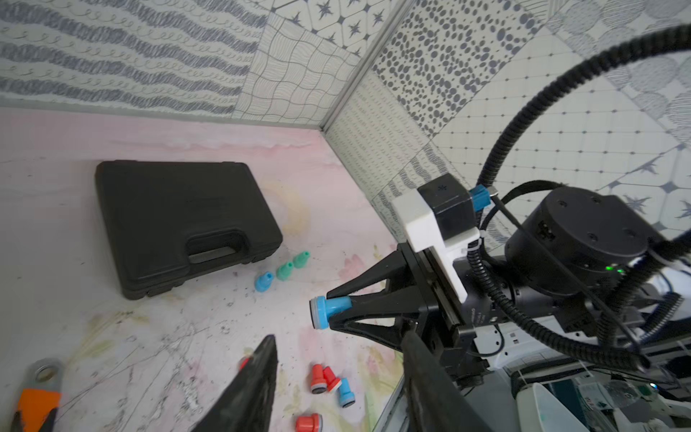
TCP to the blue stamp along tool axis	3 inches.
